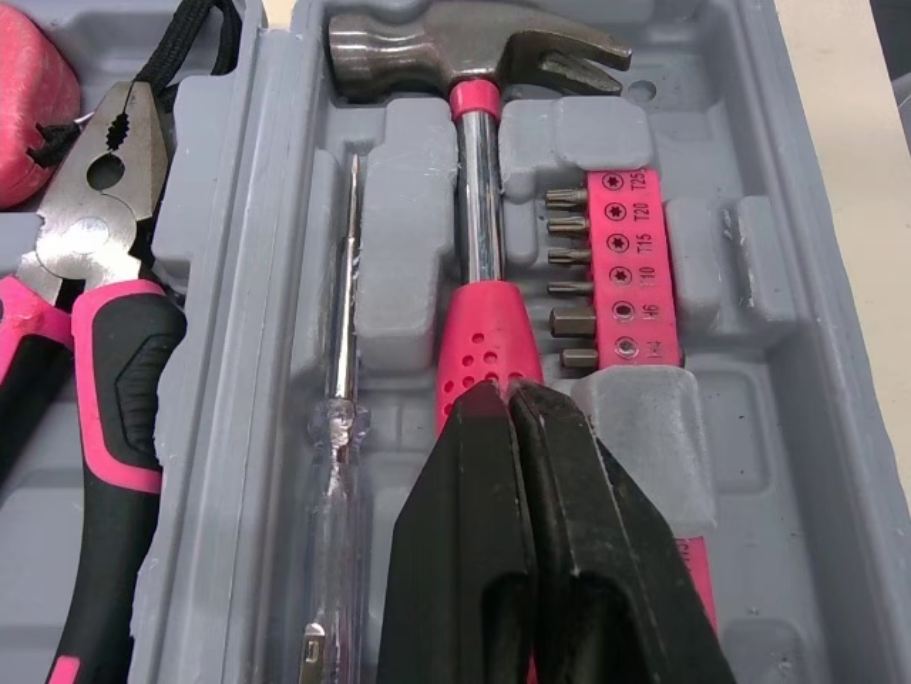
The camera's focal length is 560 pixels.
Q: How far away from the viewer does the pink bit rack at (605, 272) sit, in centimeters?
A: 11.5 centimeters
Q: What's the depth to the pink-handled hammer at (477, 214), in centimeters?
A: 12.4 centimeters
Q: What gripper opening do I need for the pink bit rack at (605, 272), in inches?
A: 0.6 inches
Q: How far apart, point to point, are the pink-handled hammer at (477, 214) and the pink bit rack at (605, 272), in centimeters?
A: 3.1 centimeters
